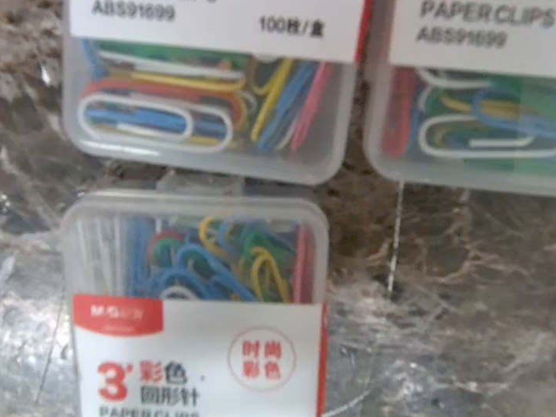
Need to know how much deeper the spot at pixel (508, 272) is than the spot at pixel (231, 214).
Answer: 2.2 centimetres
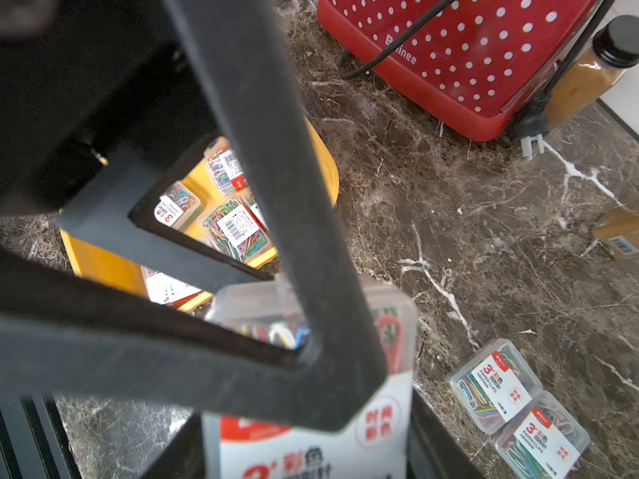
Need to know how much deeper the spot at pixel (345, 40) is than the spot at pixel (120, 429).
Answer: 8.6 centimetres
